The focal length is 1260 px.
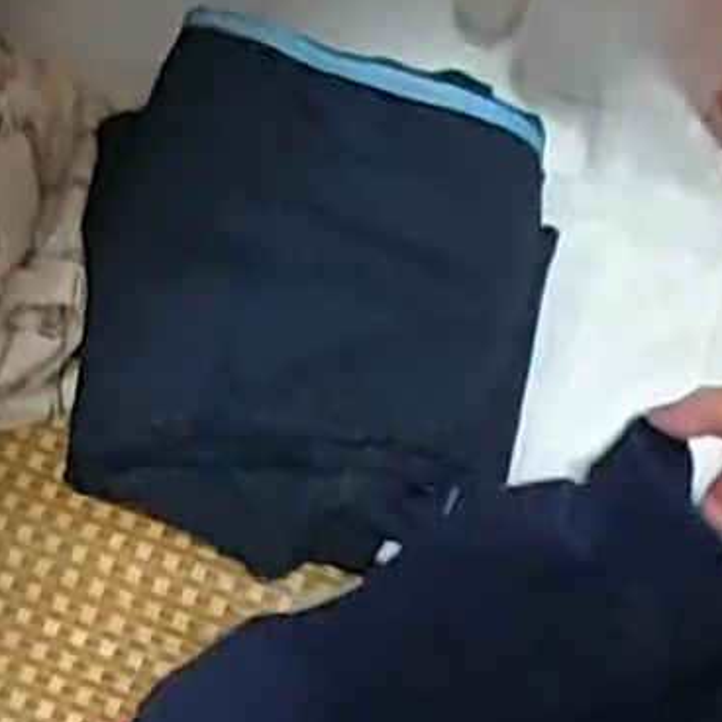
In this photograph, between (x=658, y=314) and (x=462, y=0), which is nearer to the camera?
(x=658, y=314)

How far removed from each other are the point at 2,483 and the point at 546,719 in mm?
378

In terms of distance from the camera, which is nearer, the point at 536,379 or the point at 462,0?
the point at 536,379

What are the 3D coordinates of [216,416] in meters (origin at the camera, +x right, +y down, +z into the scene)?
(-0.081, 0.032, 0.717)

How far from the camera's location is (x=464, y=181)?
72.0 cm

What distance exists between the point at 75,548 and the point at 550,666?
318 millimetres

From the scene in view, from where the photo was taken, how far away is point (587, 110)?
815mm

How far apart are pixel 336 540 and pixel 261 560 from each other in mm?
48

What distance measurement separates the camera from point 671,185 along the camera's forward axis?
0.81m

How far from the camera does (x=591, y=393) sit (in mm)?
797

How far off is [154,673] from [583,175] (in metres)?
0.41

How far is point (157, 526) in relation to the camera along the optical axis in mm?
748

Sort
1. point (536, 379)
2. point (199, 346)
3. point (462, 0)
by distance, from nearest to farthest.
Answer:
1. point (199, 346)
2. point (536, 379)
3. point (462, 0)

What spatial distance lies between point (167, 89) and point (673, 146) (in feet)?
1.05

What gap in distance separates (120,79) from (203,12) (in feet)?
0.67

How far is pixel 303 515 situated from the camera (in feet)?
2.37

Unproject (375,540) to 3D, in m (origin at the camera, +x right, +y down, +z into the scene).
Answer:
(0.008, 0.103, 0.718)

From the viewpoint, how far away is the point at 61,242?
2.381ft

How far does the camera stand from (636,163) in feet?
2.67

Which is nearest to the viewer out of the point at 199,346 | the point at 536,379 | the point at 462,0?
the point at 199,346

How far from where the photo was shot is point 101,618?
0.74 m

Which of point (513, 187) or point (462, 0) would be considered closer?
point (513, 187)

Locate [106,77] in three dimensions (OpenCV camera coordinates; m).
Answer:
(-0.178, -0.198, 0.909)
